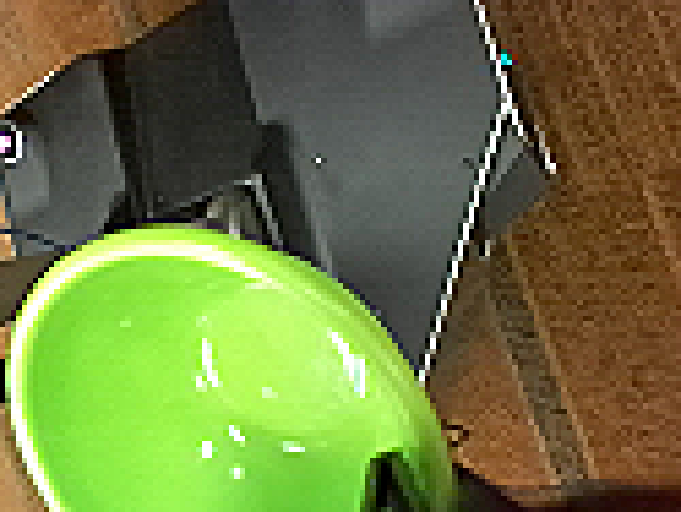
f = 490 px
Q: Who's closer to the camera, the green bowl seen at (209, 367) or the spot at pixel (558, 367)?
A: Looking at the green bowl seen at (209, 367) and the spot at pixel (558, 367), what sits nearer the lens is the green bowl seen at (209, 367).
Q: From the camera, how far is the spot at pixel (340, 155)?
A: In this image, the depth of the spot at pixel (340, 155) is roughly 49.2 centimetres.
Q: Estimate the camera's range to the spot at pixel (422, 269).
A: Seen from the camera, the spot at pixel (422, 269) lies at a depth of 46.1 centimetres.
